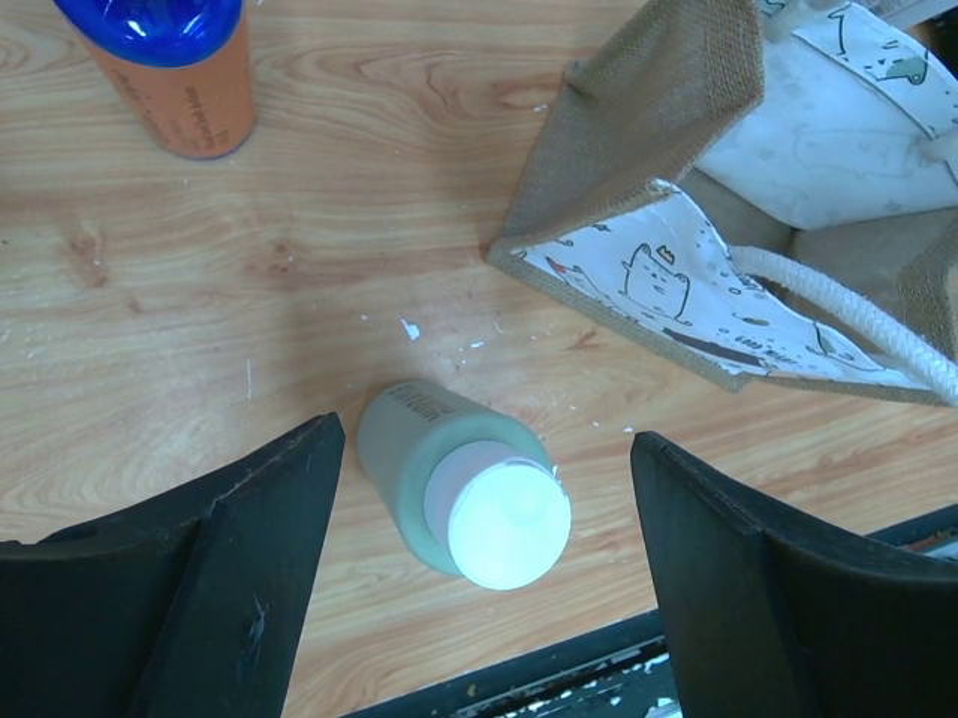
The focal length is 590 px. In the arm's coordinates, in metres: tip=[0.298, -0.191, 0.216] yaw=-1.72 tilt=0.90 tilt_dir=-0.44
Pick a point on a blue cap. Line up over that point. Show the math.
Blue cap: at (154, 33)
Where the gripper would land: (370, 386)
Offset right in the image ~ -0.088 m
Offset up in the image ~ 0.115 m
Image right, in the arm's axes = (cos(yaw), sin(yaw)) = (cos(-1.72), sin(-1.72)) = (-0.149, -0.989)
Image up, in the arm's axes = (-sin(yaw), cos(yaw)) = (0.989, -0.149)
Move = offset right * image right + offset up * image up = -0.088 * (-0.149, -0.989) + 0.115 * (0.989, -0.149) = (0.127, 0.070) m
Goal = tip + move = (0.298, -0.191) + (0.127, 0.070) = (0.425, -0.121) m
Length of the move = sqrt(0.127**2 + 0.070**2) = 0.145 m
Lined up already (within 0.02 m)? 0.145 >= 0.02, so no
